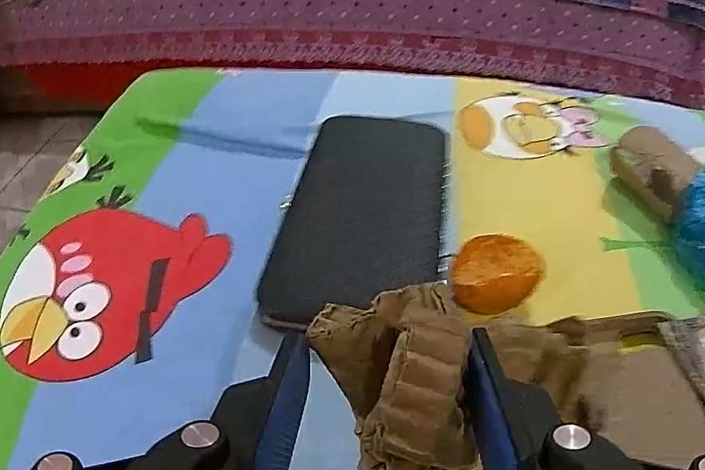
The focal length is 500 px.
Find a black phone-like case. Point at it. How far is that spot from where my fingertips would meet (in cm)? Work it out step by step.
Where the fingertips would meet: pixel (382, 351), depth ≈ 13.1 cm
Black phone-like case: pixel (359, 230), depth ≈ 23.7 cm
Ahead = object depth - fingertip depth = 23.7 - 13.1 = 10.6 cm
Right of the fingertips ≈ -1.1 cm
Down from the fingertips ≈ -3.1 cm
Distance = √(ahead² + right² + down²) = √(10.6² + (-1.1)² + (-3.1)²) = 11.1 cm
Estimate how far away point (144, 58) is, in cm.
105.9
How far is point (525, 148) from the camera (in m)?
0.312
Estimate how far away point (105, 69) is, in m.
1.100
